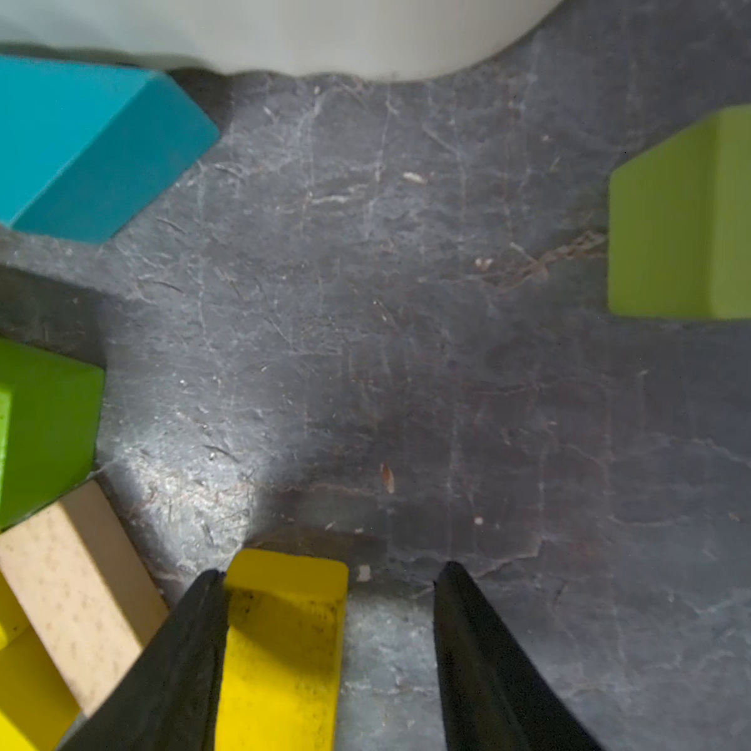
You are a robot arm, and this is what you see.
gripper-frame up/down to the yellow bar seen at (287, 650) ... 12mm down.
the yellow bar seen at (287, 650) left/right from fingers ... 9mm left.
